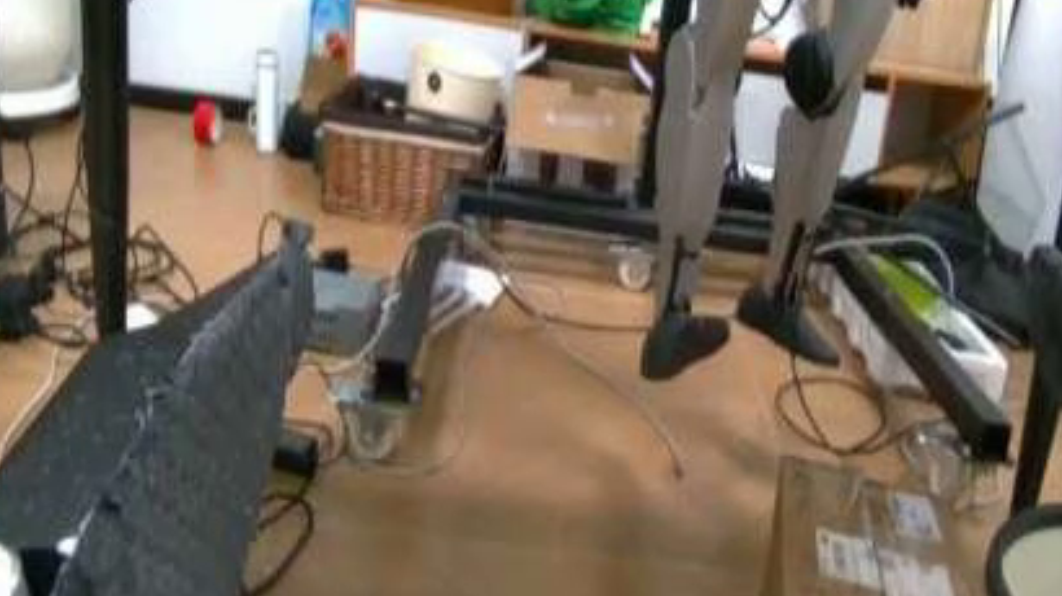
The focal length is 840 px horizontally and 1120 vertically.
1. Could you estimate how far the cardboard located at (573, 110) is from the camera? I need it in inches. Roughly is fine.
83 inches.
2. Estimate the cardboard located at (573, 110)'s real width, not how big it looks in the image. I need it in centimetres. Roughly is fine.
33 centimetres.
